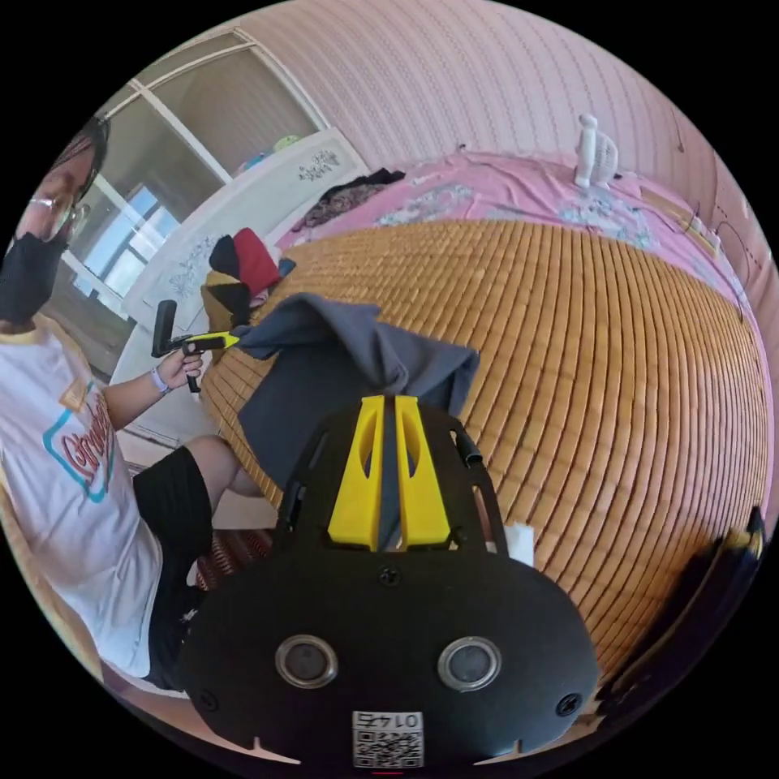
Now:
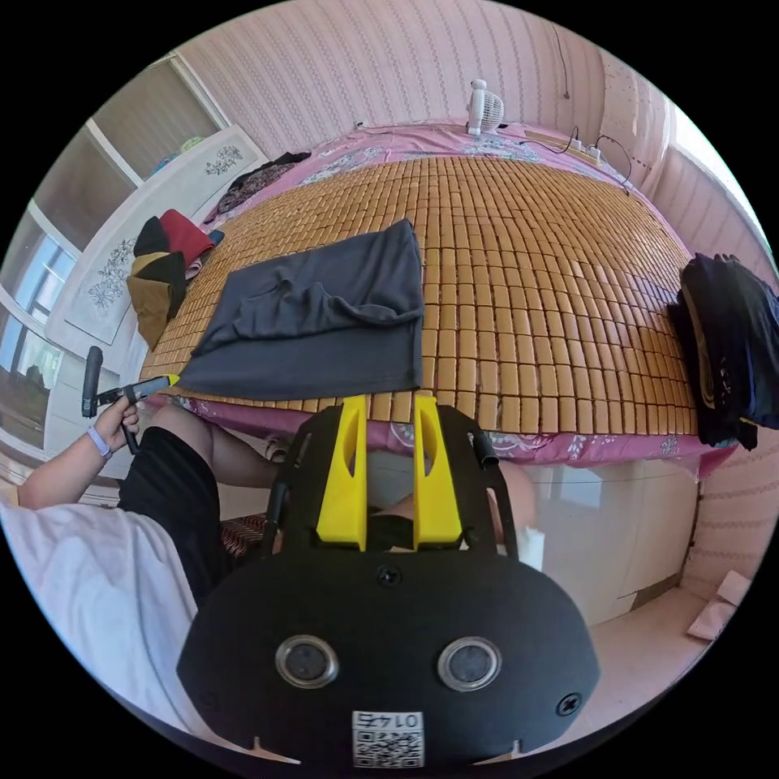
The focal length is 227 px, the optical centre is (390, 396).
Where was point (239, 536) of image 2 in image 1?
[236, 555]
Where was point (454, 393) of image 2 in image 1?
hidden
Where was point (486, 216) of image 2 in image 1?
[542, 365]
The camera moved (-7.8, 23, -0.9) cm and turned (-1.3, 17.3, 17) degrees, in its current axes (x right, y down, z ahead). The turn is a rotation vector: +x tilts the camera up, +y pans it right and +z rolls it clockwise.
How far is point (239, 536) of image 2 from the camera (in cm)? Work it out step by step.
In image 1: (236, 555)
Lens distortion: too large to triangulate
Depth by eye ≈ 29.2 cm
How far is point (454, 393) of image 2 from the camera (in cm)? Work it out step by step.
In image 1: hidden, so can't triangulate
Depth by eye ≈ 23.1 cm
